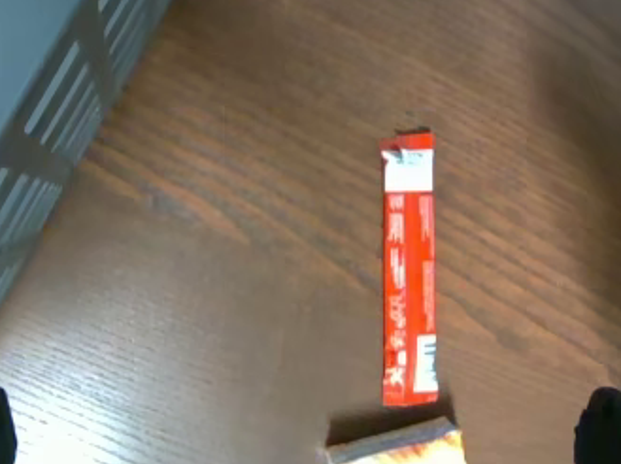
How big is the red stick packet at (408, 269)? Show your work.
True size ≈ 15.7 cm
Edges: (406, 135), (410, 404)
Apparent size = √((410 - 406)² + (404 - 135)²) = 269 px
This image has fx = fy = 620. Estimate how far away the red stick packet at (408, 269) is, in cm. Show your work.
Depth = focal length · true size / apparent size = 620 · 15.7 / 269 = 36.2 cm
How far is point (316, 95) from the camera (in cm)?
35.9
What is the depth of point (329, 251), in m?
0.355
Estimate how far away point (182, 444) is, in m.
0.335
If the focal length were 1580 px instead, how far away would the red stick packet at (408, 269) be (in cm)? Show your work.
Depth = focal length · true size / apparent size = 1580 · 15.7 / 269 = 92.2 cm
